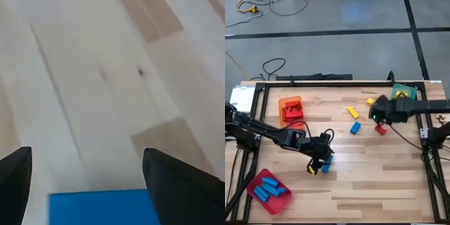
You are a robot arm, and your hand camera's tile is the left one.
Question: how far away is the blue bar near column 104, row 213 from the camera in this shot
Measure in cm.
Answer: 17.5 cm from the camera.

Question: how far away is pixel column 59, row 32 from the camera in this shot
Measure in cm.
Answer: 24.6 cm from the camera.

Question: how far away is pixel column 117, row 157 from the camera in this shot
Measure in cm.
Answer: 20.3 cm from the camera.

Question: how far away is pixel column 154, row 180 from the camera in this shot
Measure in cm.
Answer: 9.8 cm from the camera.

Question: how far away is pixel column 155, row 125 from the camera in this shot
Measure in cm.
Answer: 21.4 cm from the camera.

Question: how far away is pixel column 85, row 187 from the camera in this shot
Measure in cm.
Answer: 19.4 cm from the camera.

